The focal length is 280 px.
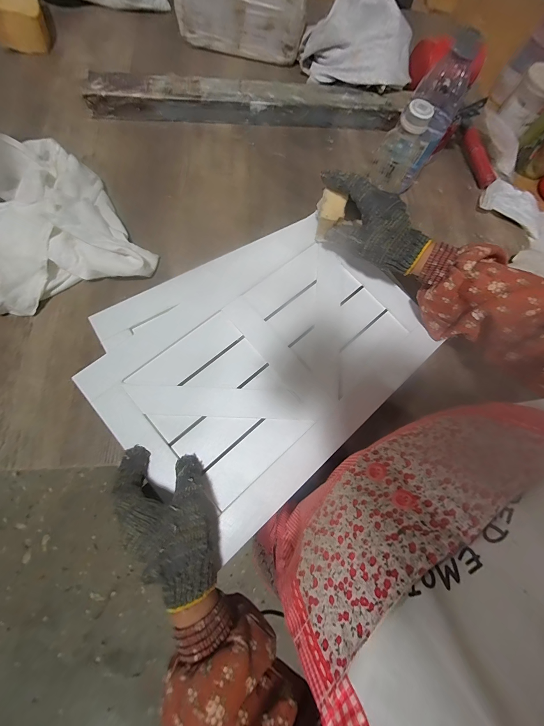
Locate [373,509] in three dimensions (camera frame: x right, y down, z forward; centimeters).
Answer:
(7.6, 11.0, 20.9)

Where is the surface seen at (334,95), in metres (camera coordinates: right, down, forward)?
(0.115, -0.488, 0.507)

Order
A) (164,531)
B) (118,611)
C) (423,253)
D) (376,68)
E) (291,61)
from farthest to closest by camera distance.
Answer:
1. (118,611)
2. (291,61)
3. (376,68)
4. (423,253)
5. (164,531)

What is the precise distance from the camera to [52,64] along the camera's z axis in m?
0.521

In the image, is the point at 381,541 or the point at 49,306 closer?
the point at 381,541

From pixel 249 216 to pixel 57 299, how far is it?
0.307 metres

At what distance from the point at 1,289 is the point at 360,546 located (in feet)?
1.589

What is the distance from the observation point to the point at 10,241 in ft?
1.207

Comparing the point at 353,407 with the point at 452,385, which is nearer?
the point at 353,407

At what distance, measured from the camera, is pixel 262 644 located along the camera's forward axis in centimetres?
24.5

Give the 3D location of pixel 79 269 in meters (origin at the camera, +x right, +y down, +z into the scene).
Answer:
(-0.267, -0.129, 0.385)

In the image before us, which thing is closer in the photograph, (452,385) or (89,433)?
(89,433)

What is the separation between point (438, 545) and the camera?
0.175 meters

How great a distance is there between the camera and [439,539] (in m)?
0.179

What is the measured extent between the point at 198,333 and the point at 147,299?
89 mm

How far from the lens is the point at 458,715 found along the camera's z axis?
0.132 metres

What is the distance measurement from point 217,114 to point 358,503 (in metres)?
0.646

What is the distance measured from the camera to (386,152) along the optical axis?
1.187 feet

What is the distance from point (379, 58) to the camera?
1.600 ft

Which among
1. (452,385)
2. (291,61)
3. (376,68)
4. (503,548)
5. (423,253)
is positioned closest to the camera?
(503,548)

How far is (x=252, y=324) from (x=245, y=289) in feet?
0.176

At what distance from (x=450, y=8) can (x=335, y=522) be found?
1172 mm

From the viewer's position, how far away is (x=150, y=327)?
0.370m
